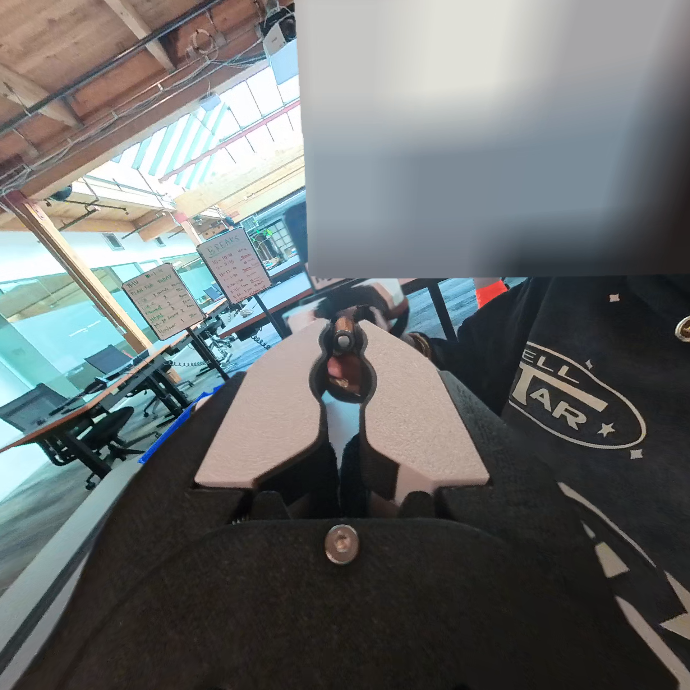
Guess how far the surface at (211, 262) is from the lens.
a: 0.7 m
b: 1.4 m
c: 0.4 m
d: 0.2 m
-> b
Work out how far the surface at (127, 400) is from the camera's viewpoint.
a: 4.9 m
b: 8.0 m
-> a
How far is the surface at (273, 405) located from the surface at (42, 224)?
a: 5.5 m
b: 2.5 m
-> a
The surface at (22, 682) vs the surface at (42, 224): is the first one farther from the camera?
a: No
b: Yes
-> a
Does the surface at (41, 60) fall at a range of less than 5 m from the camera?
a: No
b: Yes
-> b
